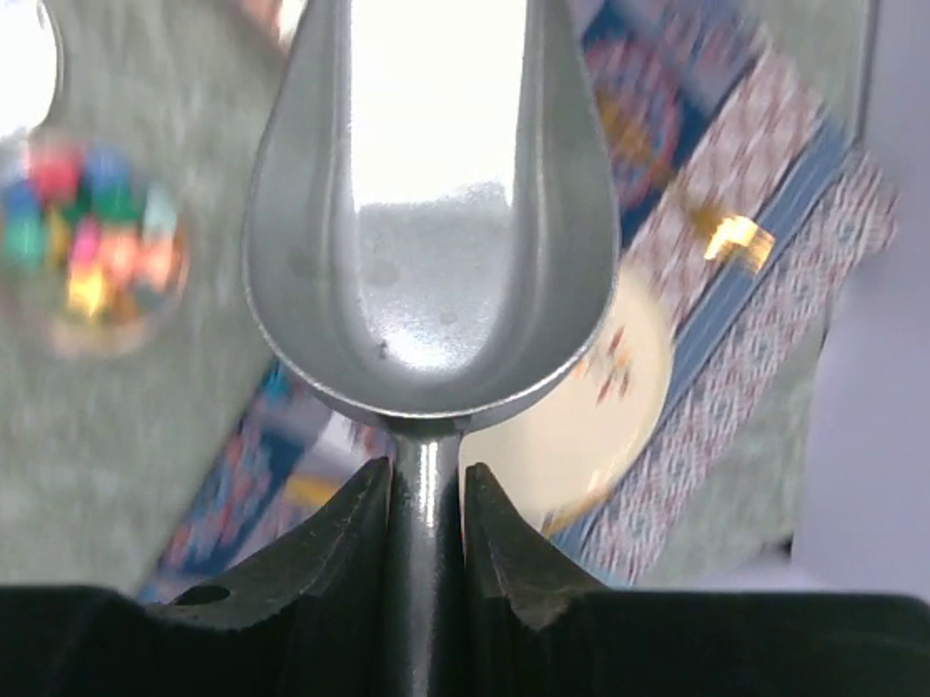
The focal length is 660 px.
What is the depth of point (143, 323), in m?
0.372
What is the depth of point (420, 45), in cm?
16.2
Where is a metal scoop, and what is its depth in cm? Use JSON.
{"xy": [428, 248], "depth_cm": 15.8}
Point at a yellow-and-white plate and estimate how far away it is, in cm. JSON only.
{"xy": [558, 458], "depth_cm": 50.3}
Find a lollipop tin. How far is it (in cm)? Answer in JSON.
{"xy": [77, 237], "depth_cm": 32.2}
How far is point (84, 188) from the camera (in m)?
0.325
